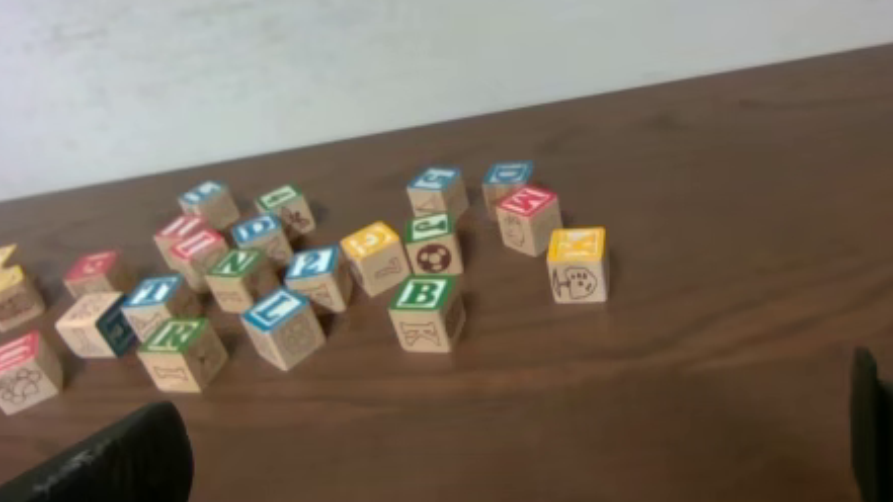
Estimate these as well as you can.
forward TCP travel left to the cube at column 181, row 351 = 21.9cm
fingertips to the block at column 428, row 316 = 25.4cm
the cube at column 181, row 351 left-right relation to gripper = left
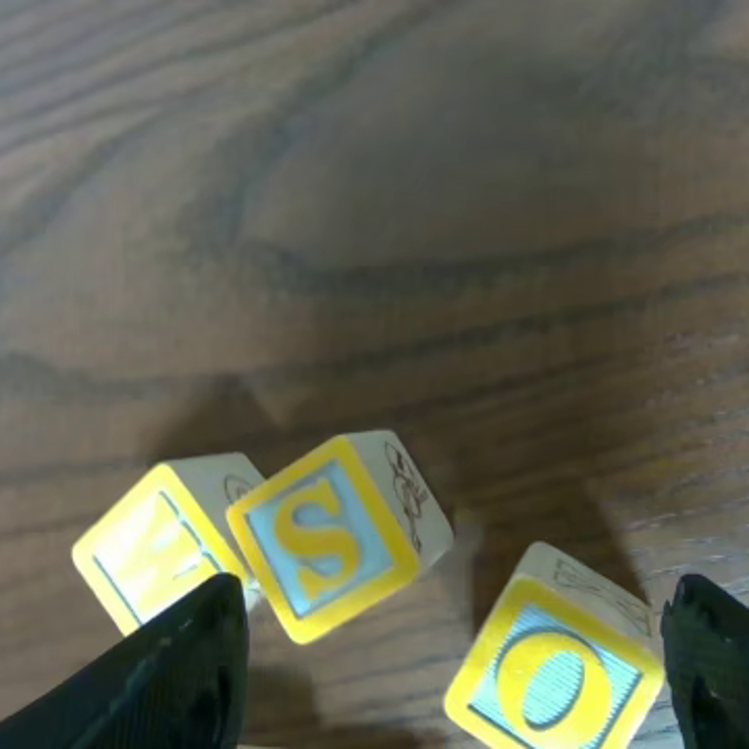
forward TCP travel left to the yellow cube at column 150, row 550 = 3.4cm
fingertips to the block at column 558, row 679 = 3.3cm
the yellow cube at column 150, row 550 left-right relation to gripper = left
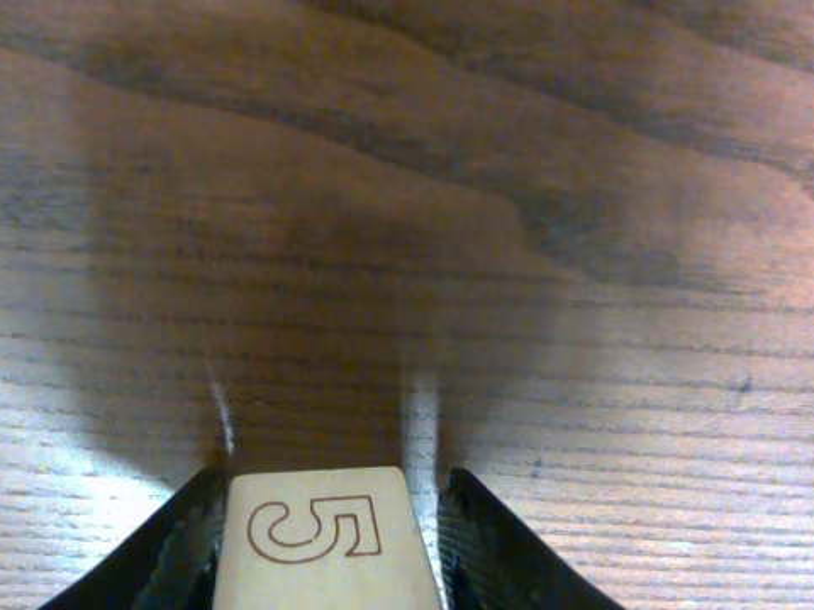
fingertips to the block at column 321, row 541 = 1.6cm
